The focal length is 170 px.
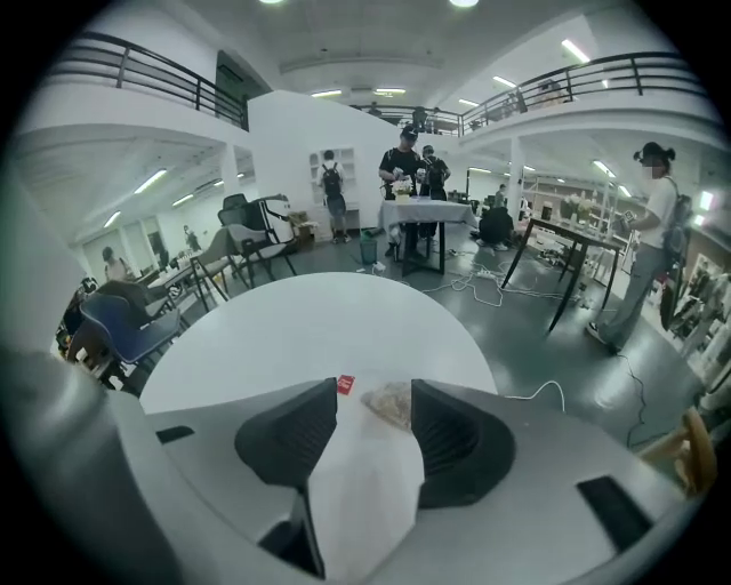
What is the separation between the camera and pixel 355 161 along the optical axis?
323.0 cm

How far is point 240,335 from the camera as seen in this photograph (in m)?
0.261

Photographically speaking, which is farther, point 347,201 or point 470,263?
point 347,201

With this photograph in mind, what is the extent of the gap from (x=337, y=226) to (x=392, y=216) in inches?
84.88

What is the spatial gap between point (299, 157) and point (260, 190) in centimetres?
120.1

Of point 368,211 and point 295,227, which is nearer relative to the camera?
point 295,227

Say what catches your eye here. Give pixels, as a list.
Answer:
- crumpled wrapper [390, 405]
- desk [286, 325]

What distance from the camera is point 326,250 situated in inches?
118.60

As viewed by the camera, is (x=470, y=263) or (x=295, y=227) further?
(x=295, y=227)

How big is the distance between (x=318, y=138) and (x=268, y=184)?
1506 mm

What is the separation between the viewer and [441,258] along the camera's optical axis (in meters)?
1.776

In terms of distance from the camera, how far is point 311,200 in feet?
11.579

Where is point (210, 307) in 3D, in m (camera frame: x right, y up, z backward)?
(-1.892, -0.161, -1.630)

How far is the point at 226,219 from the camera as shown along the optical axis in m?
1.816

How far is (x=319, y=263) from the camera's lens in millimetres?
2485

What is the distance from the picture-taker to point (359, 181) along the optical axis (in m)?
3.451

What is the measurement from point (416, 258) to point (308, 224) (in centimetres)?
193.3

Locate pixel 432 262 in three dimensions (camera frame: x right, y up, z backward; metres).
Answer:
(0.829, 0.426, -2.191)
